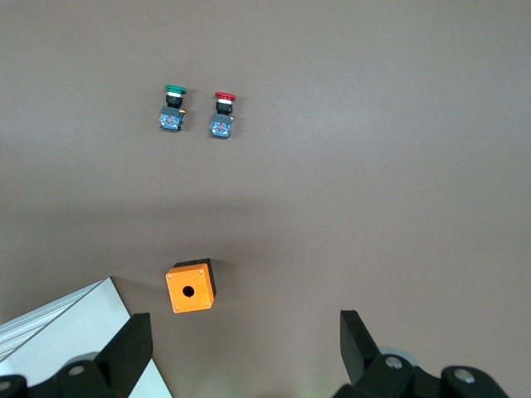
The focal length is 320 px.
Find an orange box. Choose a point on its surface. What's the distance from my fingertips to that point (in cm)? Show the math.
Where the fingertips would meet: pixel (246, 317), depth: about 16.4 cm
Orange box: pixel (191, 278), depth: about 58.8 cm
Ahead = object depth - fingertip depth = 58.8 - 16.4 = 42.4 cm
Right of the fingertips: about -12.9 cm
Down from the fingertips: about 8.3 cm
Straight-line distance = sqrt(ahead^2 + right^2 + down^2) = sqrt(42.4^2 + (-12.9)^2 + 8.3^2) = 45.1 cm
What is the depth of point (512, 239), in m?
0.629
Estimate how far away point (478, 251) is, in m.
0.634
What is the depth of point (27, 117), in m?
0.610
